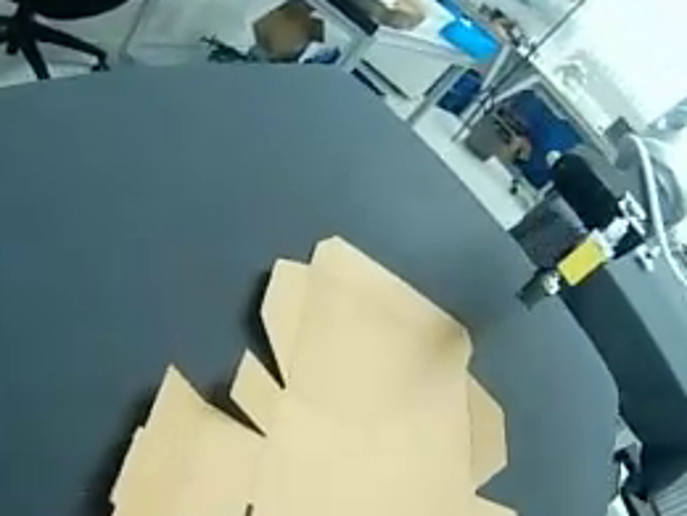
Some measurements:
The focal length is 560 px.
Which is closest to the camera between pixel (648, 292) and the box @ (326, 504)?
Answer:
The box @ (326, 504) sits closer.
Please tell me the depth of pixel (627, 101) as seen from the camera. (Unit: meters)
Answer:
Maybe 4.092 m.
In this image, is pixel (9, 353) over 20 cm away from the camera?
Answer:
Yes
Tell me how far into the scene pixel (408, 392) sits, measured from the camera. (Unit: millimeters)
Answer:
Roughly 450 mm from the viewpoint.
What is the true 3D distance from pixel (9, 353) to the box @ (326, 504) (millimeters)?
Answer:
Close to 216 mm.
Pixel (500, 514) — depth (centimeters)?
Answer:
Pixel (500, 514) sits about 43.0 cm away.
